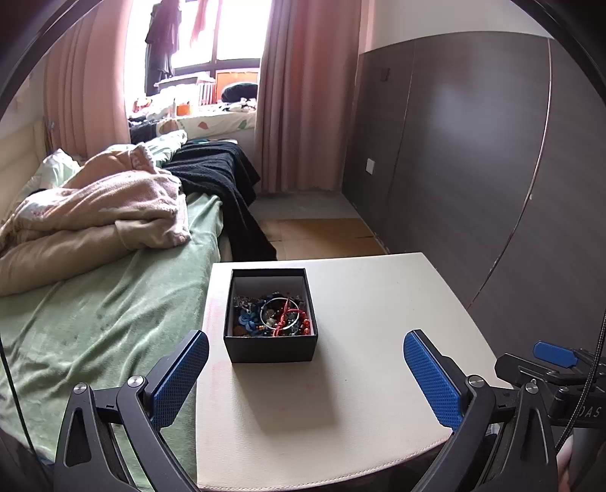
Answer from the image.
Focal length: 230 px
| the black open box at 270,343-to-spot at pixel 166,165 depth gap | 0.63 metres |
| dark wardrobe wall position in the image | 474,151 |
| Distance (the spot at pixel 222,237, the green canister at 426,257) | green canister not found |
